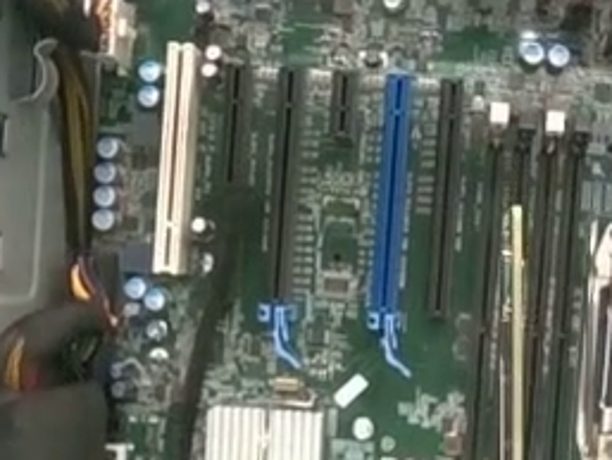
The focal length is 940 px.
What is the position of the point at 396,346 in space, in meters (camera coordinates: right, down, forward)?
(0.035, 0.045, 0.362)

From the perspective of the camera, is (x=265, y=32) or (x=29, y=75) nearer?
(x=29, y=75)

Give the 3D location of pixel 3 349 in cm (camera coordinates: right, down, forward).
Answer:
(-9.5, 3.8, 31.4)

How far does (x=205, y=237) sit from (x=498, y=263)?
0.371 feet

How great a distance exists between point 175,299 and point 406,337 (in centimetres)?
9.1

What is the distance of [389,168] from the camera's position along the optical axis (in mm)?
359

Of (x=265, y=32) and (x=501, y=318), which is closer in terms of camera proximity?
(x=501, y=318)

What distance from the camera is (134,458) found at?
37.6 centimetres

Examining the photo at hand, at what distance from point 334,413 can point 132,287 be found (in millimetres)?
91

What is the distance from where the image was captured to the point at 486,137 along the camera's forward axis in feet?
1.18

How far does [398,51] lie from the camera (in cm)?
36.9

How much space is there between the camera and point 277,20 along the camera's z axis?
0.38 metres

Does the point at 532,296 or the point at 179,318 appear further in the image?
the point at 179,318

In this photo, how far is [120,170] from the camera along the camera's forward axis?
0.38 metres

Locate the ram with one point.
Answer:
(515,401)

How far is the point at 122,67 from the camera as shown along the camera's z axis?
37.9 cm

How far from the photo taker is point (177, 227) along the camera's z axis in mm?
364

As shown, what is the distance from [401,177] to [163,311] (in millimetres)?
106
